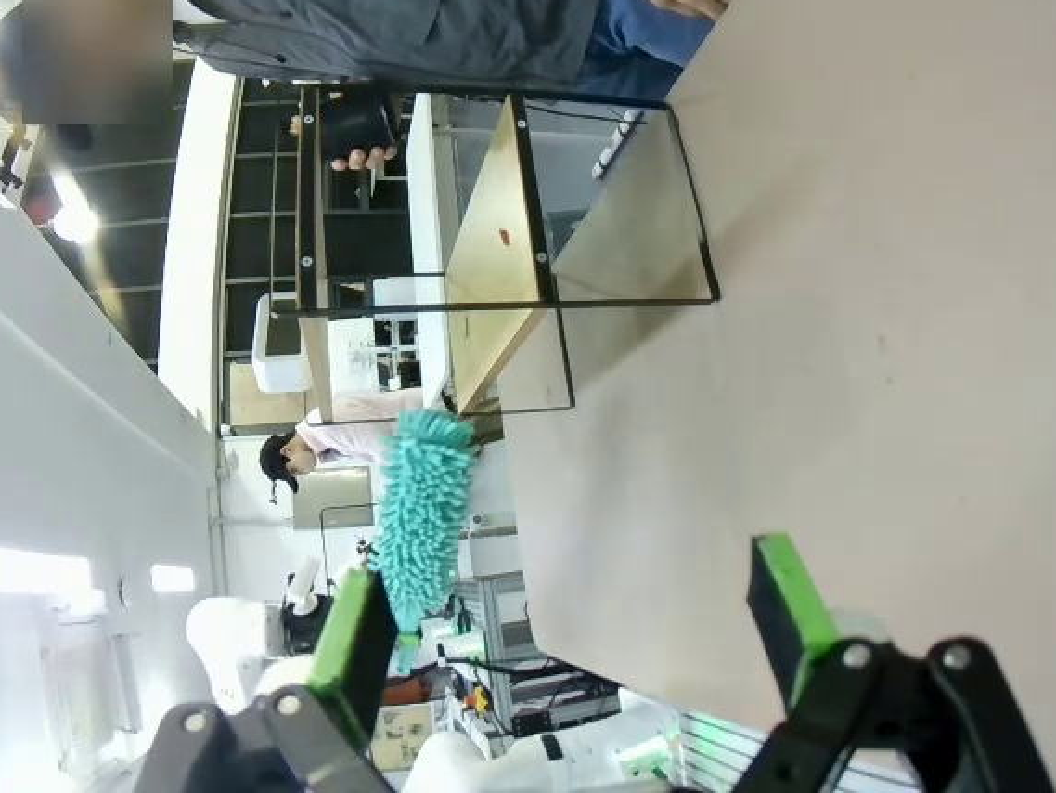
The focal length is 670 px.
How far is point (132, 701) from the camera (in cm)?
272.0
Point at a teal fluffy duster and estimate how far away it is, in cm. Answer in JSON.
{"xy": [429, 454], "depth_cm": 69.2}
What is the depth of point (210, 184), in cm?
539.2
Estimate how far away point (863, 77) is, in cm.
36.7
